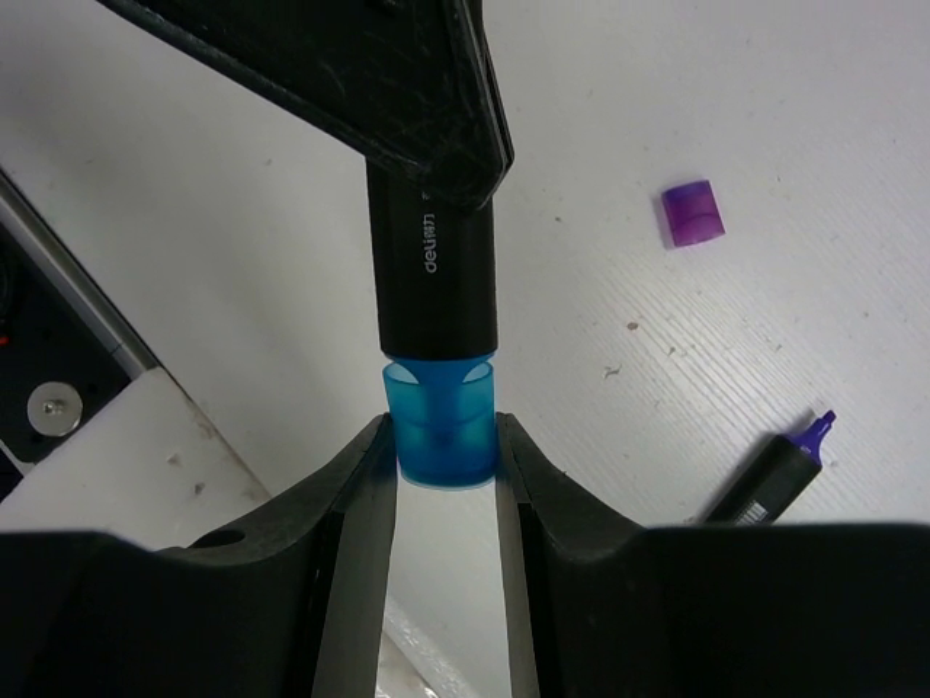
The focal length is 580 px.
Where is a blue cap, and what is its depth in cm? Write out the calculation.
Pixel: (441, 400)
Edge pixels: (394, 425), (494, 419)
Apparent span = √((494 − 394)² + (425 − 419)²) = 100 px
Physical span ≈ 2.4 cm
Depth = focal length × physical span ÷ apparent span = 580 × 2.4 ÷ 100 = 13.9 cm
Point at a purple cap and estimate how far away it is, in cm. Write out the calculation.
Pixel: (689, 204)
Edge pixels: (684, 184), (700, 242)
Apparent span = √((700 − 684)² + (242 − 184)²) = 60 px
Physical span ≈ 3.2 cm
Depth = focal length × physical span ÷ apparent span = 580 × 3.2 ÷ 60 = 30.9 cm
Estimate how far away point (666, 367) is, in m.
0.31
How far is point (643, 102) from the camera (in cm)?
31.6
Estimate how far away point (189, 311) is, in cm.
31.3
